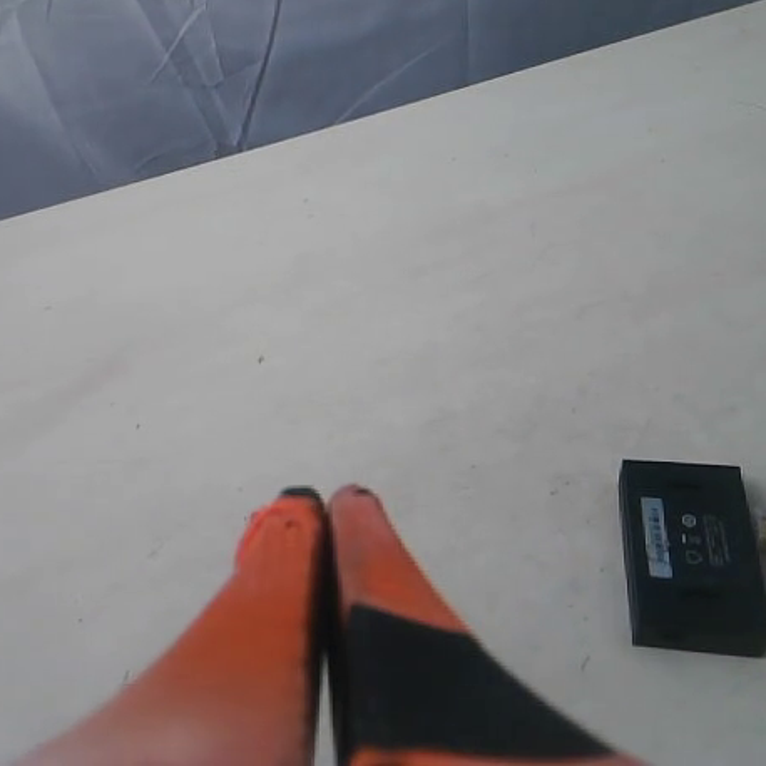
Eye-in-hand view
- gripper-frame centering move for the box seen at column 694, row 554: right by 162 millimetres and down by 149 millimetres
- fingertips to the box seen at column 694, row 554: 302 millimetres
